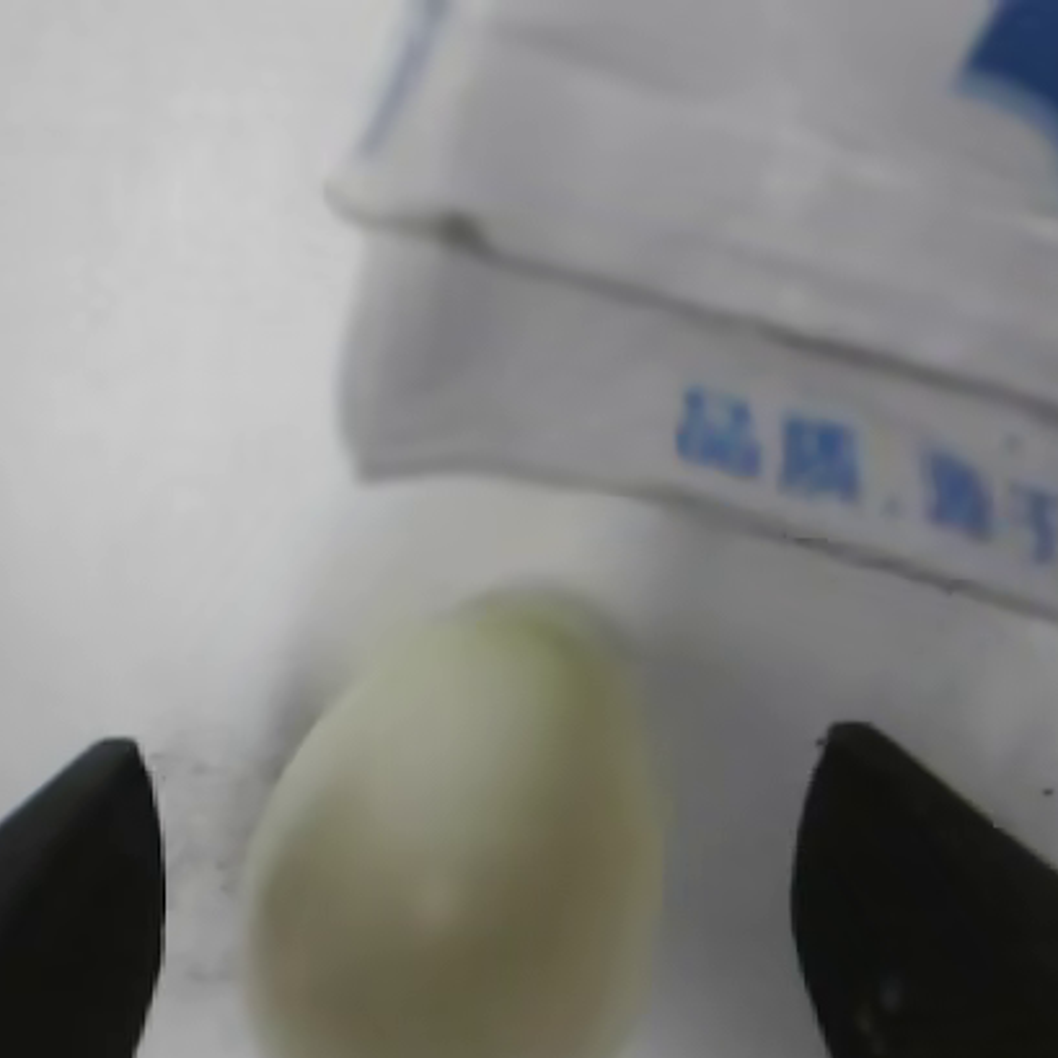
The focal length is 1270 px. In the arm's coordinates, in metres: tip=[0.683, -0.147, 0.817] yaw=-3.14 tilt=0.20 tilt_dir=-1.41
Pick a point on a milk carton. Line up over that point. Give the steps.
Milk carton: pixel (885, 334)
Spot straight below the gripper: (492, 765)
Error right in the picture ≈ 0.043 m
Error up in the picture ≈ 0.046 m
Picture right, in the arm's axes = (cos(yaw), sin(yaw)) = (cos(-3.14), sin(-3.14)) = (-1.000, -0.002)
Picture up, in the arm's axes = (-sin(yaw), cos(yaw)) = (0.002, -1.000)
Move = error right * picture right + error up * picture up = 0.043 * (-1.000, -0.002) + 0.046 * (0.002, -1.000) = (-0.043, -0.046) m
New position = tip + move = (0.683, -0.147) + (-0.043, -0.046) = (0.640, -0.193) m
Length of the move = sqrt((-0.043)^2 + (-0.046)^2) = 0.063 m
Lined up before the move (within 0.02 m)? 0.063 >= 0.02, so no
